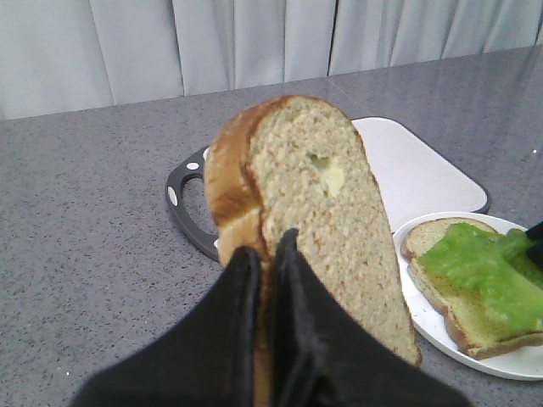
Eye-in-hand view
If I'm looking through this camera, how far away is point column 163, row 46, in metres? 0.658 m
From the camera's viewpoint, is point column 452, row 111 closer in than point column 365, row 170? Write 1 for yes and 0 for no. 0
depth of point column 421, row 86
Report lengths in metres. 0.762 m
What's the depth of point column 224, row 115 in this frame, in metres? 0.663 m
